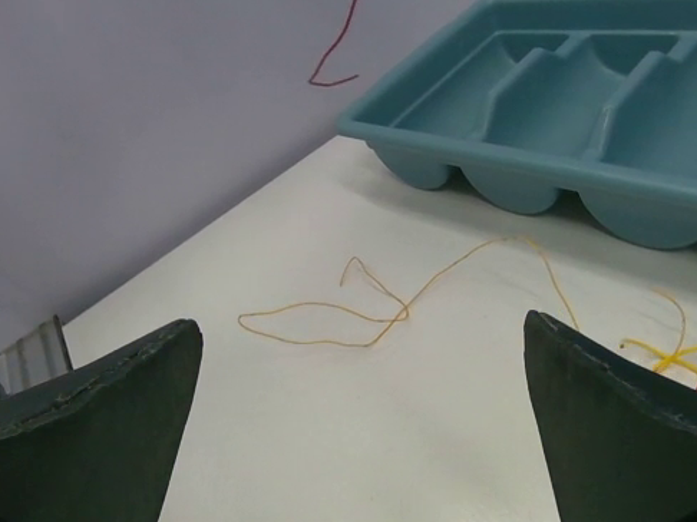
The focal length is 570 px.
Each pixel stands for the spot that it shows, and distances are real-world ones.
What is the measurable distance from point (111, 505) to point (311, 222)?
0.542m

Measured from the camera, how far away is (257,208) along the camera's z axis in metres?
0.706

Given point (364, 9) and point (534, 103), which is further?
point (364, 9)

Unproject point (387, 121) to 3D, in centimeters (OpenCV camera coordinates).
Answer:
(4.3, -15.2, 61.6)

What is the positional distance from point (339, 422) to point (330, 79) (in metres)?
0.490

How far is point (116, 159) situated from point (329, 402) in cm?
40.4

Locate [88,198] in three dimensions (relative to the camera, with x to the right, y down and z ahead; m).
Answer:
(-0.300, -0.072, 0.668)

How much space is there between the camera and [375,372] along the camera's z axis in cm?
44.9

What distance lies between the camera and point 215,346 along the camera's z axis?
0.548 meters

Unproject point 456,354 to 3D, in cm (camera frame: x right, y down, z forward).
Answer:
(8.3, 7.2, 43.1)

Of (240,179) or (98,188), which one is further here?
(240,179)

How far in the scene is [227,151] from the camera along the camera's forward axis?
727 mm

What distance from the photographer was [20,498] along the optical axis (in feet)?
0.255

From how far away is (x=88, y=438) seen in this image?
95 mm

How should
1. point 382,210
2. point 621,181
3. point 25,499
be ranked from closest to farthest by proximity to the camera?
1. point 25,499
2. point 621,181
3. point 382,210

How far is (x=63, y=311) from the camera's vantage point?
0.710 meters

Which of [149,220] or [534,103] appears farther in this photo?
[149,220]

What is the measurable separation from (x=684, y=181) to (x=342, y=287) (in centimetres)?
30.2

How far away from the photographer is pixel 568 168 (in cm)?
39.6

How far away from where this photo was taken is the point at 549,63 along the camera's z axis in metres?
0.578

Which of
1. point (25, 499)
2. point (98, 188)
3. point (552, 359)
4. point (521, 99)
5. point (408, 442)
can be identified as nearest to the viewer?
point (25, 499)

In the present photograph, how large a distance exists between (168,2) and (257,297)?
339 millimetres

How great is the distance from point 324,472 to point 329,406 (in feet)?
0.179
